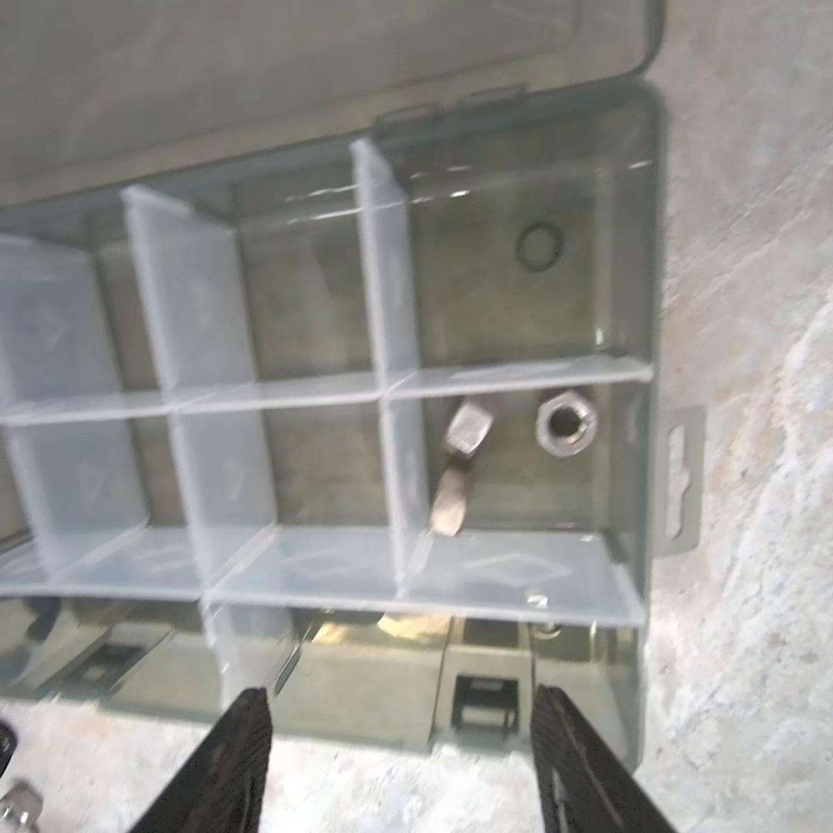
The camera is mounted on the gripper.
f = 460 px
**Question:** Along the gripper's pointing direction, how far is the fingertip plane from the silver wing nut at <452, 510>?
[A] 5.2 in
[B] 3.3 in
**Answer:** B

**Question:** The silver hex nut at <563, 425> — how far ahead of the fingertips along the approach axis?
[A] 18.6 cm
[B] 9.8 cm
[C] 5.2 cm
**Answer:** B

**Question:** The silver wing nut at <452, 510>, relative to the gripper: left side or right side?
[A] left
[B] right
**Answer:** B

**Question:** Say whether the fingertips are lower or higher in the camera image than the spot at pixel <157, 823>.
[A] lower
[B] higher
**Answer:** B

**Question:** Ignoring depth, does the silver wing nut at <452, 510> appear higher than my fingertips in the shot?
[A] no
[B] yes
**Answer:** B

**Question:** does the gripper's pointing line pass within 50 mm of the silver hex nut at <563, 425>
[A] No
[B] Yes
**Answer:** A

